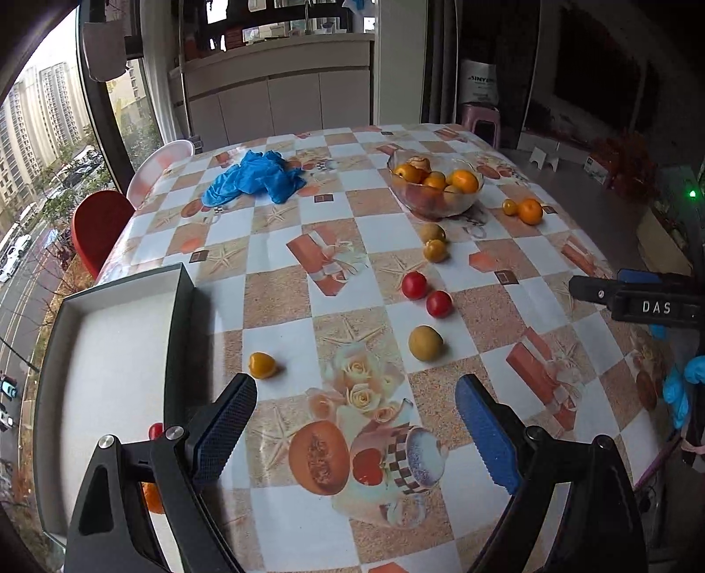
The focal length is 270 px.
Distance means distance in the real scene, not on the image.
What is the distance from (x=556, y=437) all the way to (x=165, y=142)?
1.927 metres

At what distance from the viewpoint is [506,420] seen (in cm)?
7.2

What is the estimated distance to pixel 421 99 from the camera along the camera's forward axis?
1206 mm

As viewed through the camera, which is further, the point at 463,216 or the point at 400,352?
the point at 463,216

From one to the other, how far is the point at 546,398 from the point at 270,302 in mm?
260

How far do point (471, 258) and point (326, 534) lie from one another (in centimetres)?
28.7

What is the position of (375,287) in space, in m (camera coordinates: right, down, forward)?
(0.018, -0.013, 0.250)

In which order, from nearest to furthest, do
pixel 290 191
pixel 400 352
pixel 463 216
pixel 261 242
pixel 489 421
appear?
pixel 489 421
pixel 400 352
pixel 261 242
pixel 463 216
pixel 290 191

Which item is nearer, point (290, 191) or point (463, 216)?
point (463, 216)

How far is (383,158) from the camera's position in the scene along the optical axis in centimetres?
42.9

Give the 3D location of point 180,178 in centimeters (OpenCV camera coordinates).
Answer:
(-35.3, -24.8, 42.6)

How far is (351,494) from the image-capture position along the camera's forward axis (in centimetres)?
14.6

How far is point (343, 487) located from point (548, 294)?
0.896ft

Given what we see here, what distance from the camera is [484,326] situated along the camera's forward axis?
222 mm

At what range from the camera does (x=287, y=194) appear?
1.144 feet

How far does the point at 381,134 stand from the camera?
1.690ft

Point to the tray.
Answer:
(110, 335)

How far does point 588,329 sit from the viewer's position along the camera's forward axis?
0.213m
